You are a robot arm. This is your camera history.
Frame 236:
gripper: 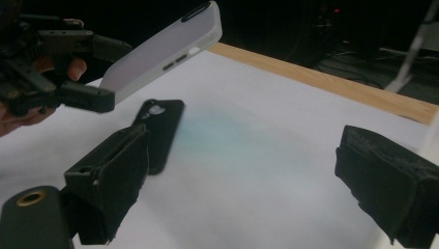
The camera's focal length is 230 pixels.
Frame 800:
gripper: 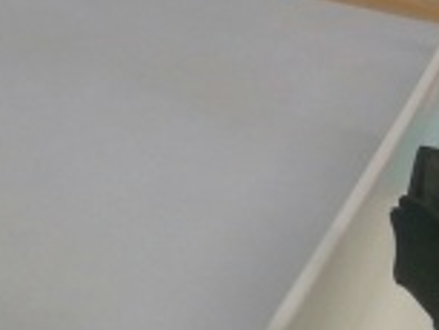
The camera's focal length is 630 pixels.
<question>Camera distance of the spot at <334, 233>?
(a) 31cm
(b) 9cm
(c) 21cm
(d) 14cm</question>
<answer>d</answer>
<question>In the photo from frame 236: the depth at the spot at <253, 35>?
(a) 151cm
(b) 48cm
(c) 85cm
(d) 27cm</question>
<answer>a</answer>
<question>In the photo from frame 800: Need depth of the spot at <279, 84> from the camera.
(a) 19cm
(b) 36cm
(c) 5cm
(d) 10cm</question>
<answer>b</answer>
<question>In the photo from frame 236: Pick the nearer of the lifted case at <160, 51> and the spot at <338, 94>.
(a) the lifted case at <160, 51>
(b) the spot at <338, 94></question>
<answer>a</answer>
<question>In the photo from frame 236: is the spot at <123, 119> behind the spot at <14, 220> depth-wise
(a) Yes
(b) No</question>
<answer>a</answer>
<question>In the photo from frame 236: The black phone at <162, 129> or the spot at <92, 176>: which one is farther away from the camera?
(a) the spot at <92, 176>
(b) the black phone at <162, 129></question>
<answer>b</answer>
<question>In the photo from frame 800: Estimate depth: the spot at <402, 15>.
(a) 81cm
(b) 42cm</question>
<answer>b</answer>
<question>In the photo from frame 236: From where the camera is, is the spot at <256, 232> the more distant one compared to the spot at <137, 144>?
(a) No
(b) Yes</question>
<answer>b</answer>
